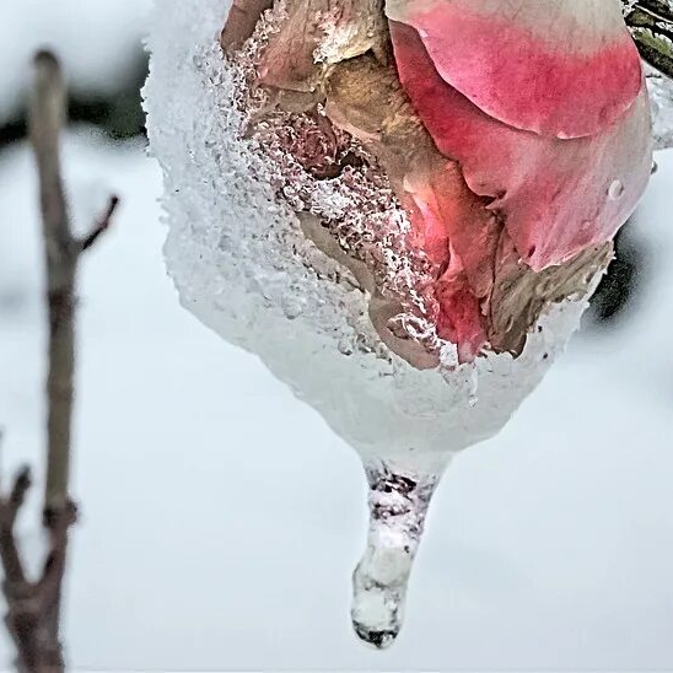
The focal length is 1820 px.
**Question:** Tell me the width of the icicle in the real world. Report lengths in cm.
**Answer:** 0.5 centimetres

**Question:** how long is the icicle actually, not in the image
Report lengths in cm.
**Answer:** 1.8 centimetres

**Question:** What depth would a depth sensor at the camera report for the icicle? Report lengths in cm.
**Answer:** 18.8 centimetres

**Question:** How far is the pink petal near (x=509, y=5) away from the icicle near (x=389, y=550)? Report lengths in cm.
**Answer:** 6.3 centimetres

